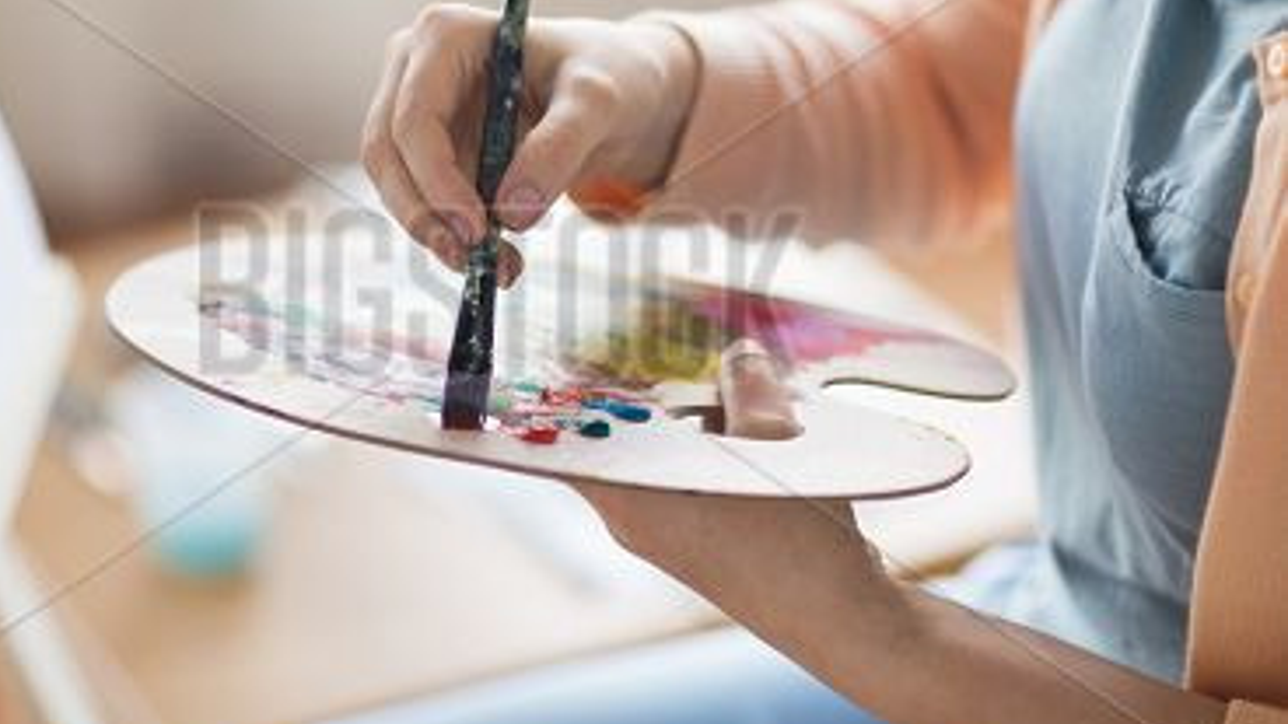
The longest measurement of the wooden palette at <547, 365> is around 33.0 centimeters.
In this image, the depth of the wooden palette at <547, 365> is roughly 97.4 centimeters.
